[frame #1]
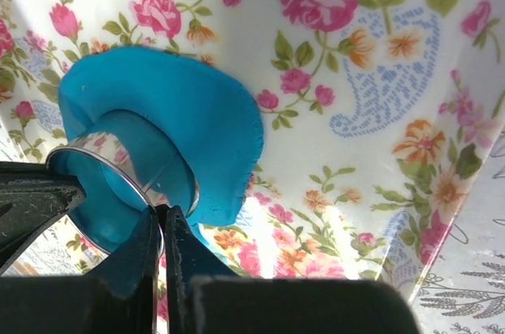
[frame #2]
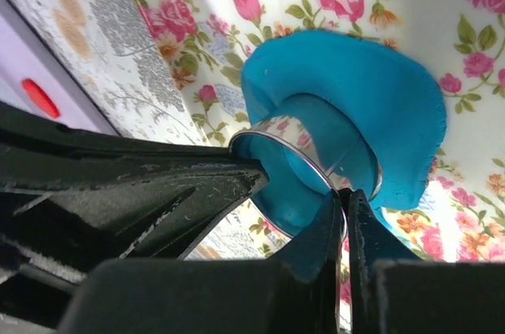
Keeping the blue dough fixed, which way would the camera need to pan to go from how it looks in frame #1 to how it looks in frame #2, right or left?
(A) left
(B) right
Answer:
A
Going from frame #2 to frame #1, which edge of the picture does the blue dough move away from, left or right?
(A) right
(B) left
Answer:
A
